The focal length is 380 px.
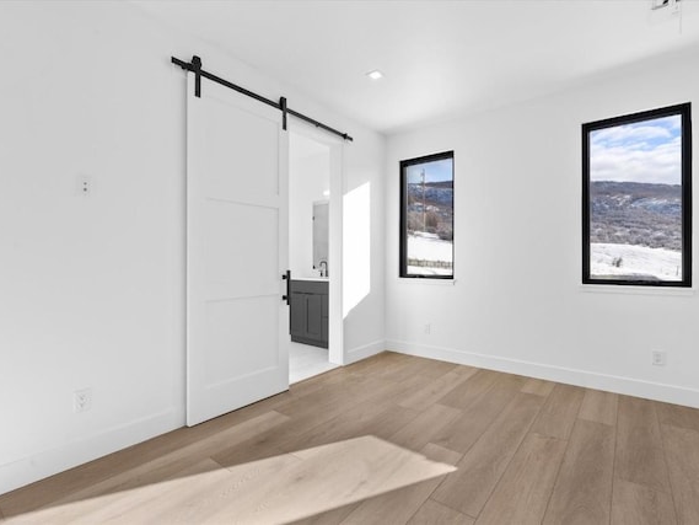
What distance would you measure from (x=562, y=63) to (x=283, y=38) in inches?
88.0

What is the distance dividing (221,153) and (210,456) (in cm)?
207

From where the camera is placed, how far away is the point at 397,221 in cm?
484

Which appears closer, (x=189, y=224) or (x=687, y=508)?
(x=687, y=508)

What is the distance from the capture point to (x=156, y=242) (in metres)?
2.49

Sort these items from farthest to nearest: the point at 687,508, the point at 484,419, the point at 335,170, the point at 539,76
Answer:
the point at 335,170 → the point at 539,76 → the point at 484,419 → the point at 687,508

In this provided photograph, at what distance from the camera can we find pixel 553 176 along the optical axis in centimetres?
373

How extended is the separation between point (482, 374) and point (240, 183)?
9.83 feet

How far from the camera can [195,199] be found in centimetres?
268

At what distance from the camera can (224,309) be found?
289 centimetres

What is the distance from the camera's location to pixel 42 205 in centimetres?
200

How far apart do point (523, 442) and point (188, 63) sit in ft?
11.1

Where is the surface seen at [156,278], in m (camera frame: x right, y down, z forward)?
(-1.28, 0.11, 2.50)

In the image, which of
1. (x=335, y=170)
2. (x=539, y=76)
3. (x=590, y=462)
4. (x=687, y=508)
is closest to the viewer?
(x=687, y=508)

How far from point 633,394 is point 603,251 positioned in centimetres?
124

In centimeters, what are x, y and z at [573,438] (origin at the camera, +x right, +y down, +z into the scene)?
(146, 115, 256)

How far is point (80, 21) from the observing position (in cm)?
214

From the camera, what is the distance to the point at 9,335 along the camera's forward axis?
1889 millimetres

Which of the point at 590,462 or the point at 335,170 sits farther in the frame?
the point at 335,170

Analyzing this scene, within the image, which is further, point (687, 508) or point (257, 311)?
point (257, 311)

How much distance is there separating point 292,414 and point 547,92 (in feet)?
12.2

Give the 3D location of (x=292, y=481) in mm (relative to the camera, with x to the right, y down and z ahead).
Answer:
(-302, 1159, 2017)

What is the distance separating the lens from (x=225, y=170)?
2872 millimetres
